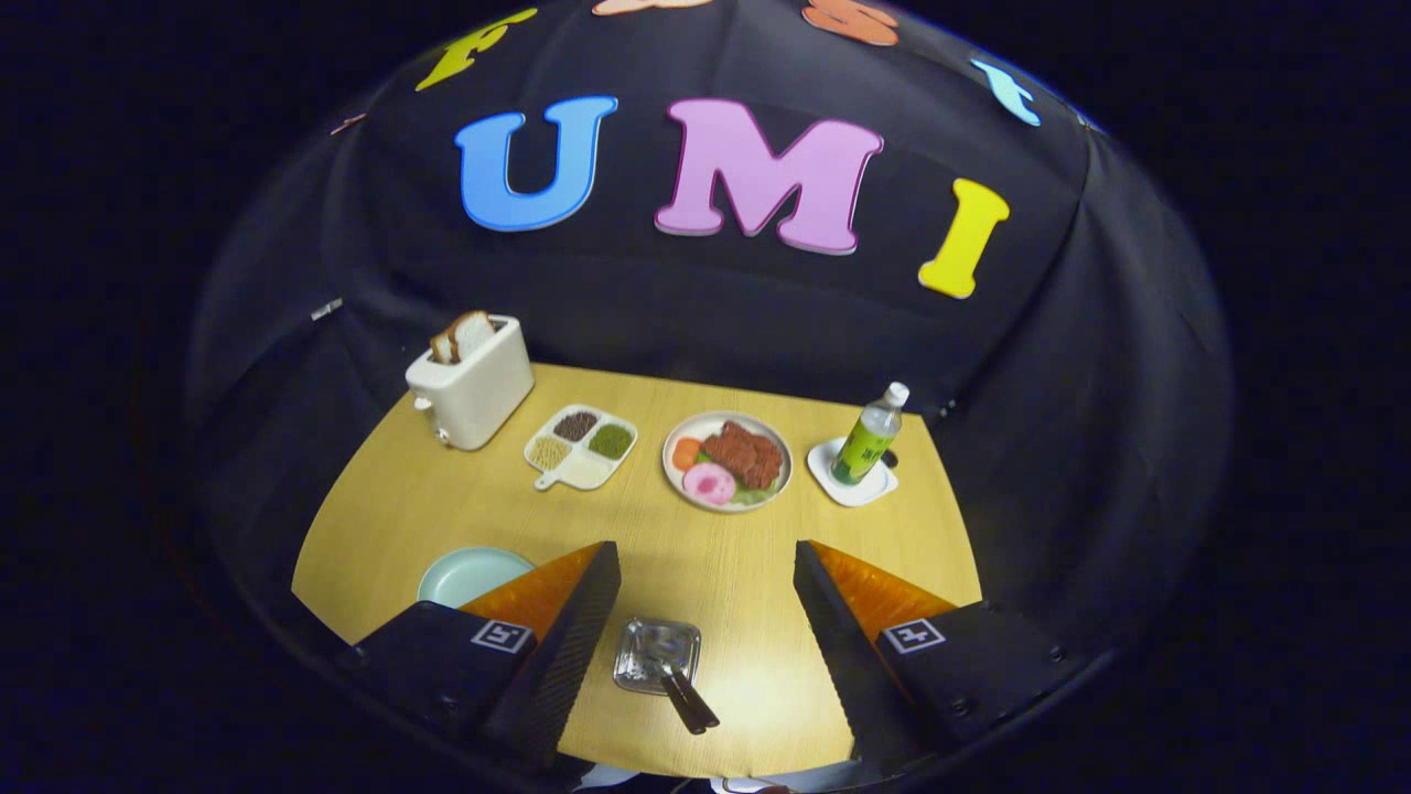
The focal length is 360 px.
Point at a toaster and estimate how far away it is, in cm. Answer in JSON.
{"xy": [467, 395], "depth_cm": 46.9}
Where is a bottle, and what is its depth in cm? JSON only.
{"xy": [879, 422], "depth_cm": 45.5}
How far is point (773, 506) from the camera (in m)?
0.509
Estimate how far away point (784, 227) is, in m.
0.528
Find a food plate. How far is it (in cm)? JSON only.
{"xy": [722, 494], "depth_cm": 50.6}
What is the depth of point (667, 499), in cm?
50.7
